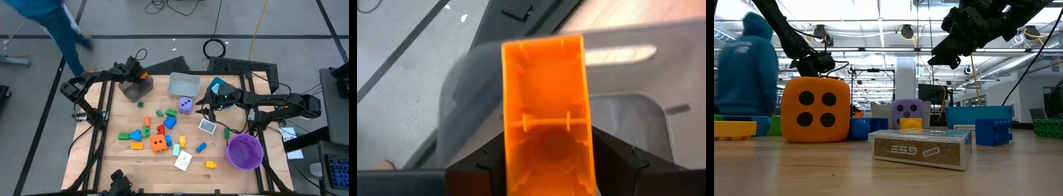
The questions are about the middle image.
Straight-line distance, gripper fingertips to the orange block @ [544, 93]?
0.031 meters
